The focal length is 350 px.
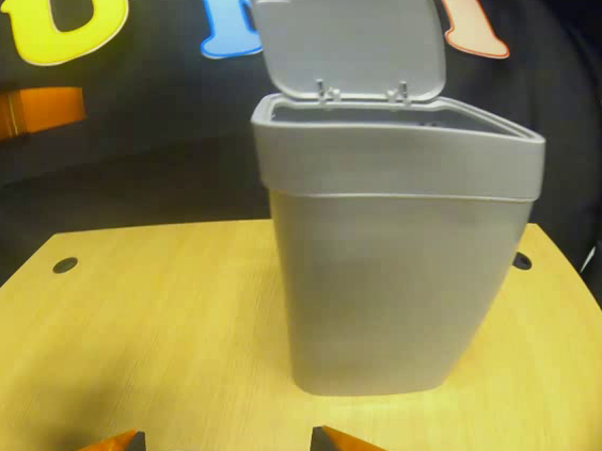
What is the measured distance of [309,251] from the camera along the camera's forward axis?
0.673ft

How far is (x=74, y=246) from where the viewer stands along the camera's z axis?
0.58 metres

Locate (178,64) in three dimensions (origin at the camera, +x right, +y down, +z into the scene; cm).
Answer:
(-18.8, -33.0, 50.5)

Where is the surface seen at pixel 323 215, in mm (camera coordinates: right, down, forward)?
(13, -6, 189)

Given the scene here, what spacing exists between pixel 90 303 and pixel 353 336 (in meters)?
0.40

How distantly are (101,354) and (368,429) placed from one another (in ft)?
1.06

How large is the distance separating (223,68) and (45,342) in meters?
0.57

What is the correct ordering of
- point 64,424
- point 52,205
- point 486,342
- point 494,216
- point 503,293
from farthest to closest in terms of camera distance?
1. point 52,205
2. point 503,293
3. point 486,342
4. point 64,424
5. point 494,216

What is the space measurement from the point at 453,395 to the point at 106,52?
30.14 inches

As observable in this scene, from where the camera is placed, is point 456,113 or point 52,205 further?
point 52,205

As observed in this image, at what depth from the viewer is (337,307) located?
0.23 meters

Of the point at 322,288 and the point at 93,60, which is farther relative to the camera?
the point at 93,60

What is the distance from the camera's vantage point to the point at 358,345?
0.25 metres

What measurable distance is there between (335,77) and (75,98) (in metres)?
0.49

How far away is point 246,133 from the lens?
1.908ft

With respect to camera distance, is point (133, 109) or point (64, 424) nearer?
point (64, 424)

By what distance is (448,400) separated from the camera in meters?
0.28

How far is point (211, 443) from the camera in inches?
9.45

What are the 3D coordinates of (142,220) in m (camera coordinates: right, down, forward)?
(-0.323, -0.022, 0.649)

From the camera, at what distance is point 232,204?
0.65 m

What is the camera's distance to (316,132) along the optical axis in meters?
0.16

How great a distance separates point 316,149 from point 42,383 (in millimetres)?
423

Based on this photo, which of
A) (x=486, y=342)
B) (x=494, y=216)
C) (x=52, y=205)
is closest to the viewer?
(x=494, y=216)
